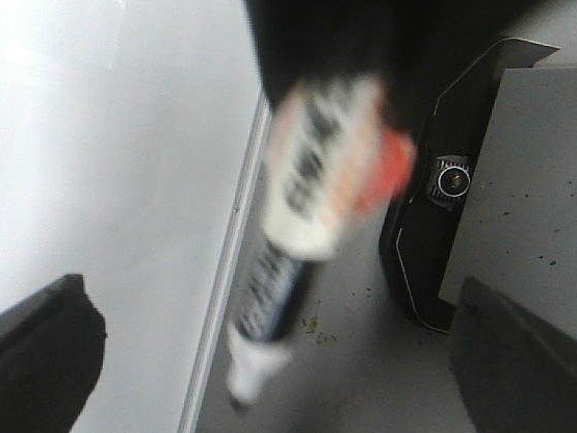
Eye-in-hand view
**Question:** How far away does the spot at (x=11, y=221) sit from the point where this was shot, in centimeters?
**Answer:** Depth: 24.1 centimeters.

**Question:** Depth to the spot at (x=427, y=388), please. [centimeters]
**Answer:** About 106.3 centimeters from the camera.

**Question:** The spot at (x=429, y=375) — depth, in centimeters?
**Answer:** Roughly 106.0 centimeters from the viewpoint.

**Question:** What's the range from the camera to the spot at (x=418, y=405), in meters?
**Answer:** The spot at (x=418, y=405) sits about 1.068 meters away.

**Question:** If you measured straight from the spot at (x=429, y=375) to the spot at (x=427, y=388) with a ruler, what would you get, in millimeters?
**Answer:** Estimated: 28 millimeters.

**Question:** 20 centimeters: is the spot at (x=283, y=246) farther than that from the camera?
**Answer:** No

